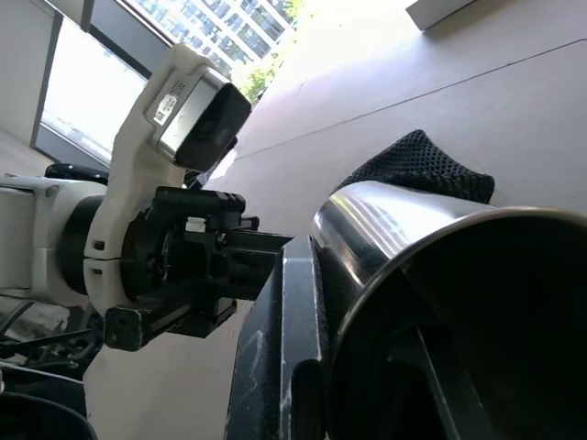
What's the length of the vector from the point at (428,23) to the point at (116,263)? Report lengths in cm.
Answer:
about 34.3 cm
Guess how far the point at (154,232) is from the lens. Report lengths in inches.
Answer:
about 5.6 in
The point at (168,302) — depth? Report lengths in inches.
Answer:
about 5.0 in
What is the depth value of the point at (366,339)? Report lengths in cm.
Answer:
about 6.2 cm
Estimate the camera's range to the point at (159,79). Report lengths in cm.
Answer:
about 13.8 cm
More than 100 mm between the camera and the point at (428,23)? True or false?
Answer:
true
